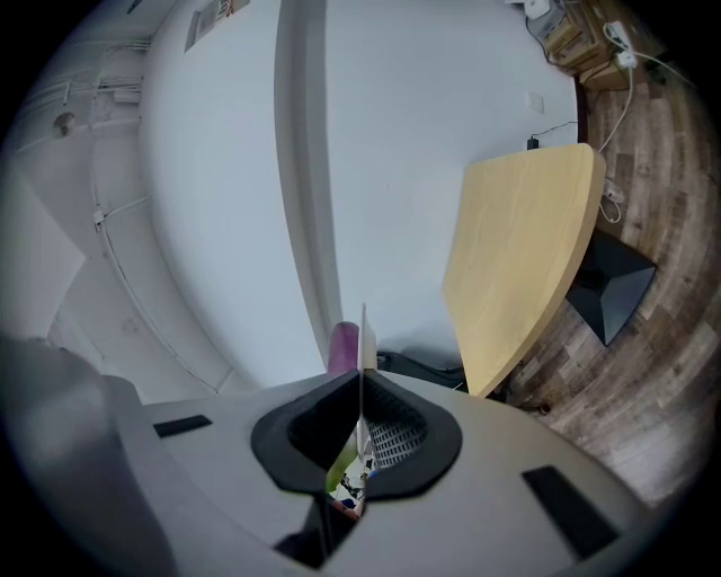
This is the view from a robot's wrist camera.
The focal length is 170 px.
nearest to cam (the spot at pixel (455, 160)|the spot at pixel (340, 161)): spot at pixel (455, 160)
foreground pick, the spot at pixel (300, 230) vs the spot at pixel (286, 206): spot at pixel (286, 206)
distance from camera to the spot at pixel (464, 232) (mm): 618
